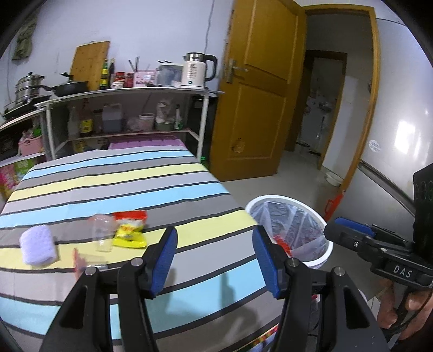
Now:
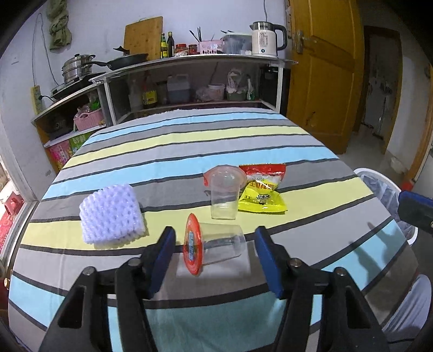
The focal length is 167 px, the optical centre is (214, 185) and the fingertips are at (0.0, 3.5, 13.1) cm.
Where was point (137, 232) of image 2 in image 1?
[52, 258]
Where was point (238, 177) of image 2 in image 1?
[111, 222]
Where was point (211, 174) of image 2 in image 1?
[94, 219]
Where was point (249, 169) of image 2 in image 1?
[120, 215]
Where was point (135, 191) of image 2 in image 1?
[51, 229]
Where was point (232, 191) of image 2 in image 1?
[109, 231]
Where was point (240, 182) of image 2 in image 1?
[113, 225]
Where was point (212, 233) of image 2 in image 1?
[91, 261]
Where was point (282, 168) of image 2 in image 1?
[144, 213]
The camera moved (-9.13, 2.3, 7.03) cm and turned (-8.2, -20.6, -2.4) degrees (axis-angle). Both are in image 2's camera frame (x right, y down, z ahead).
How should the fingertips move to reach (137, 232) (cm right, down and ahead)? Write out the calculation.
Match in image 1: (52, 258)
Lens distortion: too large to triangulate
Depth by eye ≈ 13.6 cm
Right of the camera ≈ -7.0 cm
Down from the camera ≈ 4.2 cm
From the fingertips = (right, down, depth) - fingertips = (-7.0, 4.2, 13.6) - (0.0, 3.5, 13.1) = (-7.0, 0.7, 0.5) cm
Is that point where the fingertips would close? no
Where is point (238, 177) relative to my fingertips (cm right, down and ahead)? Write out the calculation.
Match in image 1: (111, 222)
Lens distortion: too large to triangulate
Depth by eye ≈ 16.3 cm
Right of the camera = (x - centre x) × depth / focal length = (238 - 214) × 16.3 / 167 = 2.3 cm
Down from the camera = (y - centre y) × depth / focal length = (177 - 185) × 16.3 / 167 = -0.8 cm
From the fingertips = (right, down, depth) - fingertips = (2.3, -0.8, 16.3) - (0.0, 3.5, 13.1) = (2.3, -4.3, 3.2) cm
Is that point where the fingertips would close? no
